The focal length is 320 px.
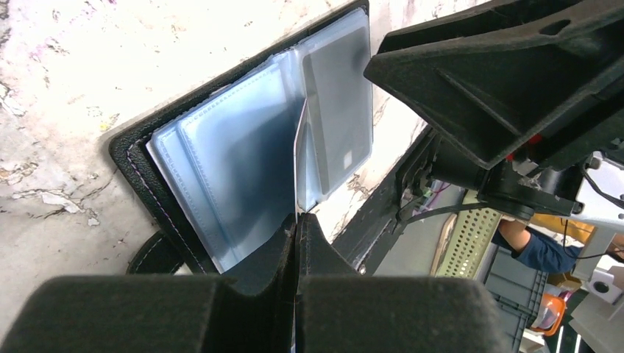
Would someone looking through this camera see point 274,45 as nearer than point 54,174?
No

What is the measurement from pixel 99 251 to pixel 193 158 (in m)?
0.044

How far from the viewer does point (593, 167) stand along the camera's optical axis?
0.985ft

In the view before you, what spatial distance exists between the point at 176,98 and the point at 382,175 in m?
0.219

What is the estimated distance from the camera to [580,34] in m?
0.111

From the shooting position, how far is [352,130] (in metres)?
0.198

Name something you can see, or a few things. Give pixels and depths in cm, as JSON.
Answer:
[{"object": "card holder", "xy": [221, 176], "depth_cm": 12.6}]

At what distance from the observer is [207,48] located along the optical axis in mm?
116

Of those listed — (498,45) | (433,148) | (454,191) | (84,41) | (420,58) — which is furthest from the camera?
(454,191)

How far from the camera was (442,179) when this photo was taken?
389 millimetres

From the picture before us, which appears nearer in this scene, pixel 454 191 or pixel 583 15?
pixel 583 15

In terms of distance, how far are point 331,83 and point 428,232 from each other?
1.560ft

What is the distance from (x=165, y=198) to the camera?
11.3 centimetres

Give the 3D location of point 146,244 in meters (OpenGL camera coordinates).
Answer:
(-0.063, -0.024, -0.118)

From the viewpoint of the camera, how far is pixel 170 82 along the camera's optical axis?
0.108 m

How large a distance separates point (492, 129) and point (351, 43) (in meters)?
0.084

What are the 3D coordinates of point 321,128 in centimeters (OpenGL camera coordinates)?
(0.3, 2.8, -17.1)

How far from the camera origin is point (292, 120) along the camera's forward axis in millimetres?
151
